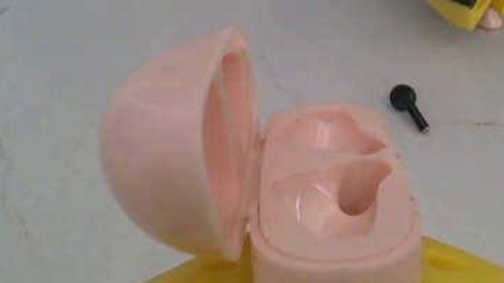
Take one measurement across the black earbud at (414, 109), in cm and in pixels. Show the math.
True size ≈ 2.8 cm
Edge pixels: (393, 88), (426, 121)
Apparent size = √((426 − 393)² + (121 − 88)²) = 47 px
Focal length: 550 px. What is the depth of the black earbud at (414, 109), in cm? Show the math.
Distance = focal length × true size / apparent size = 550 × 2.8 / 47 = 32.8 cm
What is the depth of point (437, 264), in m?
0.078
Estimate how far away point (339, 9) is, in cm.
39.1
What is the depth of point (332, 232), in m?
0.069
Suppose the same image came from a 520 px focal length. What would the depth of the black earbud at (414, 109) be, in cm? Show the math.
Distance = focal length × true size / apparent size = 520 × 2.8 / 47 = 31.0 cm
